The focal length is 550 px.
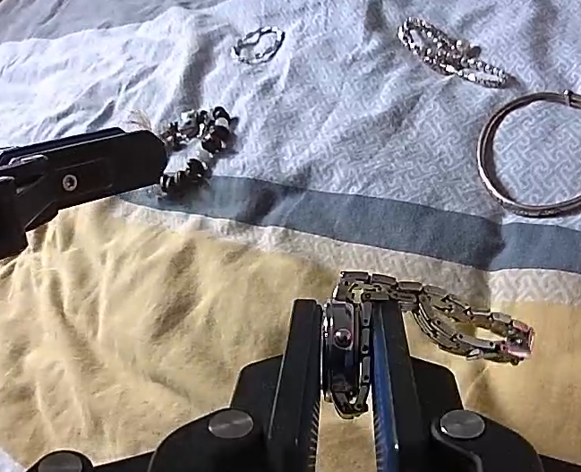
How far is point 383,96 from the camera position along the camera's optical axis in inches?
11.34

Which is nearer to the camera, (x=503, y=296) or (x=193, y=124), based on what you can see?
(x=503, y=296)

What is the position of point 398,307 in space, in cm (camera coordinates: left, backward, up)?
(-2.3, -11.8, -1.6)

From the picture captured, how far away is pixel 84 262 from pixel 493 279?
230 millimetres

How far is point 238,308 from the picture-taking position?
0.802 feet

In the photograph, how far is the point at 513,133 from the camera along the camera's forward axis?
237mm

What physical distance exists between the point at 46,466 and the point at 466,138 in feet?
0.754

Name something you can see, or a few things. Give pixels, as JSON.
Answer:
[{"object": "small twisted silver bracelet", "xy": [260, 46]}, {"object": "beaded bracelet", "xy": [200, 140]}, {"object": "sparkly chain bracelet", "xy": [455, 53]}, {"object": "silver link bracelet", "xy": [437, 310]}, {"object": "plain silver bangle", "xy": [555, 153]}]

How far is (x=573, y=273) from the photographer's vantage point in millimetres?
188

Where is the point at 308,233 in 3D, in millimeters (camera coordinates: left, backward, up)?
(-8, -256, 1)

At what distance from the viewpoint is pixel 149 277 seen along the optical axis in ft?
0.914

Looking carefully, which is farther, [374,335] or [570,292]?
[570,292]

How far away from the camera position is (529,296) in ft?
0.630

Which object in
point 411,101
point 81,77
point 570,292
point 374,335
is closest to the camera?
point 374,335

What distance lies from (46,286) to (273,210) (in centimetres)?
15.6

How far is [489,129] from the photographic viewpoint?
24.6 cm

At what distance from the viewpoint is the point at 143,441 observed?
21.8 cm

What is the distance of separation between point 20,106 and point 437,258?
1.600 ft
